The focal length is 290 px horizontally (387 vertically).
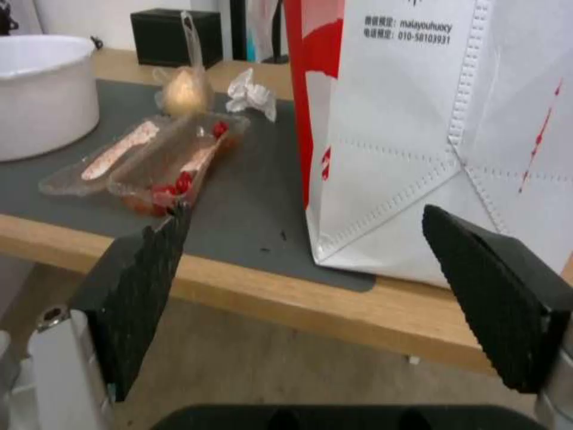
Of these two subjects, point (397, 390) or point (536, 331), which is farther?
point (397, 390)

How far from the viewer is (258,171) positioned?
1.362ft

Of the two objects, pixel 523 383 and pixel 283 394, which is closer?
pixel 523 383

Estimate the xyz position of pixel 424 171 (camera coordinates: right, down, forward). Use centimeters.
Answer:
(10.5, -2.5, 22.2)

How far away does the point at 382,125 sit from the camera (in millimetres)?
222

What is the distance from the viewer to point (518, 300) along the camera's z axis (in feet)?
0.257

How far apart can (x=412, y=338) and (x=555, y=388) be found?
0.177m

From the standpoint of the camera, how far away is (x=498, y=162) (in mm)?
204

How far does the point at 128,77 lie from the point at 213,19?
255mm

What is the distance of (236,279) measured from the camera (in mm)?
281

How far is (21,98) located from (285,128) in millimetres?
372

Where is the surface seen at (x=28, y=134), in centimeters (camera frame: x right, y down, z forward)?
(-36.2, -8.3, 40.0)

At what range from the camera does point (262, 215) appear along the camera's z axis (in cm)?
34.9

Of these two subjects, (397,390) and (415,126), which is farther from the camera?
(397,390)

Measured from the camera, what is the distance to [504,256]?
8.7 cm

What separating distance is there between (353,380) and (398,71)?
39.47 inches

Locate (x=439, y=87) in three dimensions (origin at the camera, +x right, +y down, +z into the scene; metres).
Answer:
(0.106, -0.066, 0.201)

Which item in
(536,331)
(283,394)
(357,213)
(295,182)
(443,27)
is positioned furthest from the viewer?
(283,394)

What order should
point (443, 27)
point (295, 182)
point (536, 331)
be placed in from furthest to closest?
1. point (295, 182)
2. point (443, 27)
3. point (536, 331)

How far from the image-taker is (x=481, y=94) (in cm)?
19.4

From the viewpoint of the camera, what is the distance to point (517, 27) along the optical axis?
0.176m

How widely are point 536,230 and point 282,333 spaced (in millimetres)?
1026

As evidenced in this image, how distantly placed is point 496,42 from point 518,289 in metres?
0.158
